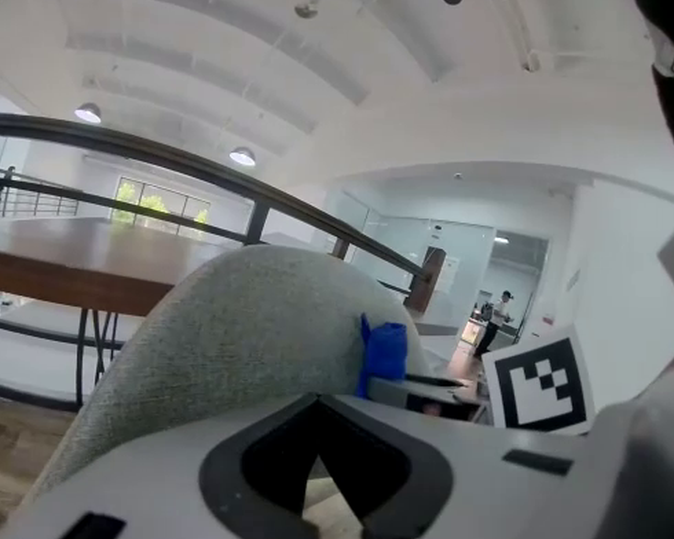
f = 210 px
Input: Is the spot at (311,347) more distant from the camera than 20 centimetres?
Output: no
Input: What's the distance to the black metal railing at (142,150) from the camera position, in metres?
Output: ~0.467 metres
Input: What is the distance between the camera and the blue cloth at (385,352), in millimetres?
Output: ~202 millimetres
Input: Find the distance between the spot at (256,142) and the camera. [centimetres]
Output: ~476.6 centimetres
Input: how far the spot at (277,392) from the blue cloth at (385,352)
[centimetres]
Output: ~11.6 centimetres
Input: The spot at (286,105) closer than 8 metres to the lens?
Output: yes
